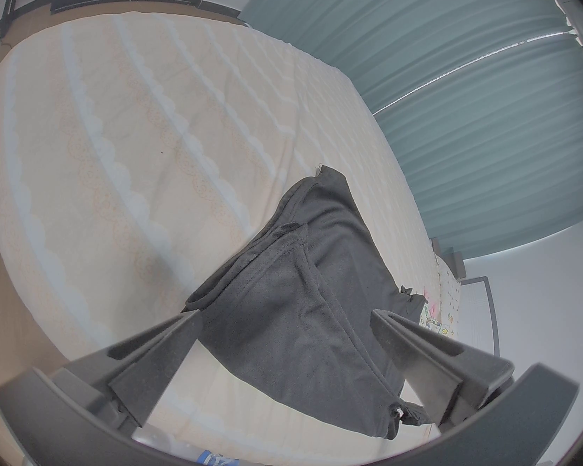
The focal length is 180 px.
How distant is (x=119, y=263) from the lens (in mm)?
95

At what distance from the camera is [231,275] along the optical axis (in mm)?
143

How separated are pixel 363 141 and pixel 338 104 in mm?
153

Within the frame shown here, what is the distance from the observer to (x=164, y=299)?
11.2 cm

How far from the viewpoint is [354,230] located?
0.315m

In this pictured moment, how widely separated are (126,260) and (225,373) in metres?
0.117

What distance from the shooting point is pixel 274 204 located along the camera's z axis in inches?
8.15

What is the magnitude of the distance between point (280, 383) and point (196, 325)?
0.121 metres

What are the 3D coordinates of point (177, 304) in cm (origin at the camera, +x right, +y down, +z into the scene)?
(-8.4, 5.4, 11.7)

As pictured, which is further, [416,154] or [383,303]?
[416,154]

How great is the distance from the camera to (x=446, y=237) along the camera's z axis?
153.8 cm

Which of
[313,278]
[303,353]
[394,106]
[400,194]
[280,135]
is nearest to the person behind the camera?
[303,353]

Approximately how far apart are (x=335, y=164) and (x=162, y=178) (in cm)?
31.2

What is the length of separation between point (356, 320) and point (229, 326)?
205mm

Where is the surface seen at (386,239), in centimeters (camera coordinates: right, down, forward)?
(24.9, 1.9, 45.2)

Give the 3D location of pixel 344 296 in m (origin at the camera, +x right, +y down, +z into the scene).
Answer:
(0.077, 0.092, 0.254)

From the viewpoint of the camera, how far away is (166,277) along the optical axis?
0.117m

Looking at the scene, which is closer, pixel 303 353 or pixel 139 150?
pixel 139 150

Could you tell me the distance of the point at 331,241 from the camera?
0.259m

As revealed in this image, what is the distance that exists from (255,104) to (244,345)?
0.303 m

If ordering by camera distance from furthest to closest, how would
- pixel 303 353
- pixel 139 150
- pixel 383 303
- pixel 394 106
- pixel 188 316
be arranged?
pixel 394 106 > pixel 383 303 > pixel 303 353 > pixel 139 150 > pixel 188 316

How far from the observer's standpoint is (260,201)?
195 mm

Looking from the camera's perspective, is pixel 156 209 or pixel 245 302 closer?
pixel 156 209
